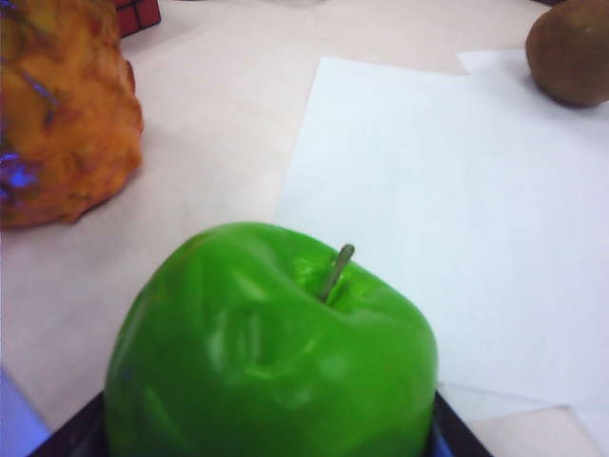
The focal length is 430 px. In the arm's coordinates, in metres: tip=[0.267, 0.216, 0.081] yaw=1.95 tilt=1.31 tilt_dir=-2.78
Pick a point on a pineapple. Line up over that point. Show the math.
Pineapple: at (70, 118)
Where the gripper would land: (269, 395)
Offset right in the picture ≈ -0.075 m
Offset up in the picture ≈ 0.090 m
Picture right, in the arm's axes = (cos(yaw), sin(yaw)) = (cos(1.95), sin(1.95)) = (-0.370, 0.929)
Picture up, in the arm's axes = (-sin(yaw), cos(yaw)) = (-0.929, -0.370)
Move = offset right × picture right + offset up × picture up = -0.075 × (-0.370, 0.929) + 0.090 × (-0.929, -0.370) = (-0.056, -0.103) m
New position = tip + move = (0.267, 0.216) + (-0.056, -0.103) = (0.211, 0.113) m
Distance to move = √((-0.056)² + (-0.103)²) = 0.117 m
Lined up before the move (within 0.02 m)? 0.117 ≥ 0.02, so no
